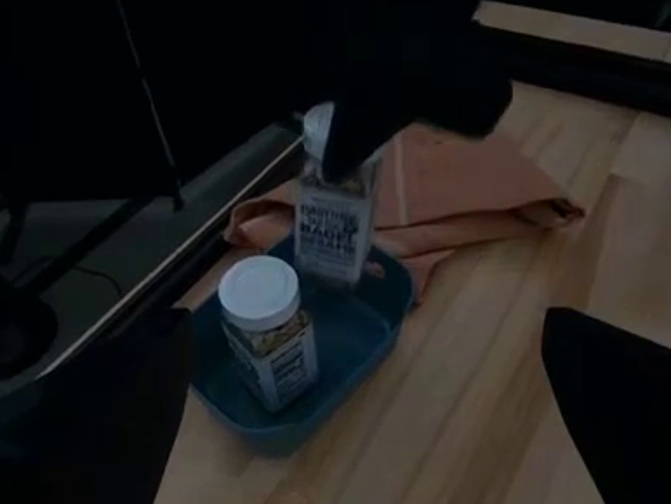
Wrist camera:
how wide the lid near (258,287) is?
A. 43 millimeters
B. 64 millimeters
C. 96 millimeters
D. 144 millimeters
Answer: A.
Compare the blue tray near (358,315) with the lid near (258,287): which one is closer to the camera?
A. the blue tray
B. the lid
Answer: B.
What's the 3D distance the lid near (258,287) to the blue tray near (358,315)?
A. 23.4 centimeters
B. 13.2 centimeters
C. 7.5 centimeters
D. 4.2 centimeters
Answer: B.
